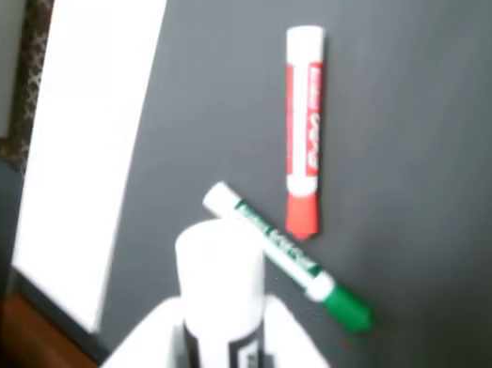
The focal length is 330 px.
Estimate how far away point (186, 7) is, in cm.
23.2
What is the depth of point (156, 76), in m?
0.255
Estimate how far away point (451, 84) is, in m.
0.171
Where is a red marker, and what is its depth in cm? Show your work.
Pixel: (306, 38)
Edge pixels: (304, 238), (305, 25)
Size in the image = sqrt((305 - 304)^2 + (238 - 25)^2) = 213 px
Actual size ≈ 12.9 cm
Depth = focal length * actual size / size in the image = 330 * 12.9 / 213 = 20.0 cm
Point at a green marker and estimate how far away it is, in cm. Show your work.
Pixel: (319, 285)
Edge pixels: (210, 190), (368, 329)
Size in the image = sqrt((368 - 210)^2 + (329 - 190)^2) = 210 px
Actual size ≈ 12.9 cm
Depth = focal length * actual size / size in the image = 330 * 12.9 / 210 = 20.3 cm
